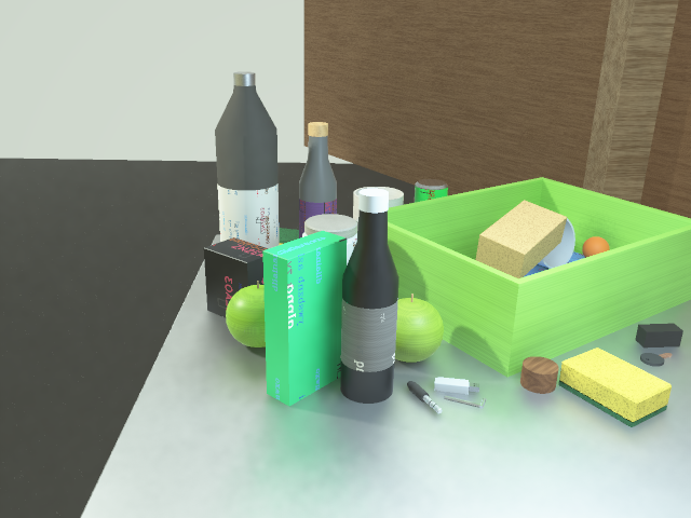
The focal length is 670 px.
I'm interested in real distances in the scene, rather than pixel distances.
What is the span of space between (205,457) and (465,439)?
10.17 inches

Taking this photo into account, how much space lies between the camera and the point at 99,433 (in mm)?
2120

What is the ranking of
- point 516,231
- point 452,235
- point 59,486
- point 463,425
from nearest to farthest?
point 463,425, point 516,231, point 452,235, point 59,486

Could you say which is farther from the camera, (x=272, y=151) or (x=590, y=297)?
(x=272, y=151)

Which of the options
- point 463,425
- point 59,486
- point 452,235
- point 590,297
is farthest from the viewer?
point 59,486

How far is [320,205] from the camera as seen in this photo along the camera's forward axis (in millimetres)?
1040

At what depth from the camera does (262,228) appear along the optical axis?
3.206 feet

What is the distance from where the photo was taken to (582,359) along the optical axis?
0.770 m

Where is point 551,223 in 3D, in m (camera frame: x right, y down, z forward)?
(0.280, -0.048, 0.916)

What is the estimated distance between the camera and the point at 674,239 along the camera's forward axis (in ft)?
3.020

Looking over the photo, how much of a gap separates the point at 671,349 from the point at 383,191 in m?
0.460

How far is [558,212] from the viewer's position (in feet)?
3.818

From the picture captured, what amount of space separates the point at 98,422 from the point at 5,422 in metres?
0.295

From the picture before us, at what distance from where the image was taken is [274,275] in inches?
26.94

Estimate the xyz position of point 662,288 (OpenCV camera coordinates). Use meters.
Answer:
(0.445, 0.042, 0.946)

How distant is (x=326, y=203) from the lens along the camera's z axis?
104.2 centimetres

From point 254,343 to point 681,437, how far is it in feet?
1.580

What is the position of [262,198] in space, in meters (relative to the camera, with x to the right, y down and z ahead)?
(-0.118, -0.087, 0.961)

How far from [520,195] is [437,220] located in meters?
0.191

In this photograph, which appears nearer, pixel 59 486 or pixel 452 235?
pixel 452 235

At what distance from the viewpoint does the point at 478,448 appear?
26.30 inches

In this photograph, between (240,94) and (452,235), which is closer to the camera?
(240,94)

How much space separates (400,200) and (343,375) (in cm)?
44.8
